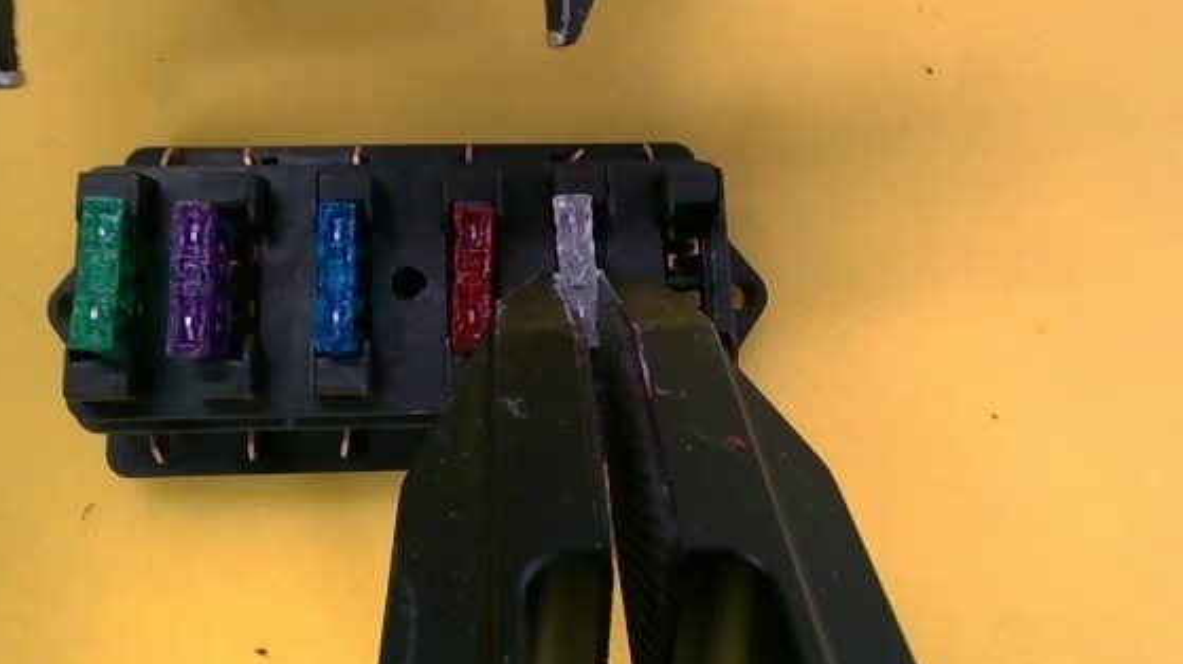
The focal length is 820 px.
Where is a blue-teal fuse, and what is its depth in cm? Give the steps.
Location: (335, 216)
Endpoints: (337, 201), (337, 354)
Size in pixels = 354 - 201 = 153 px
Real size ≈ 2.1 cm
Depth = focal length × real size / size in pixels = 820 × 2.1 / 153 = 11.3 cm
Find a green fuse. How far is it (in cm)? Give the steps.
Location: (106, 254)
Endpoints: (97, 352), (113, 199)
Size in pixels = √((113 - 97)² + (352 - 199)²) = 154 px
Real size ≈ 2.1 cm
Depth = focal length × real size / size in pixels = 820 × 2.1 / 154 = 11.2 cm
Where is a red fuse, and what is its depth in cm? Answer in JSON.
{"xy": [472, 216], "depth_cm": 11.6}
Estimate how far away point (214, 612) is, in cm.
12.5
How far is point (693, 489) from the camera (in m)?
0.062
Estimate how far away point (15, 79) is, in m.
0.101
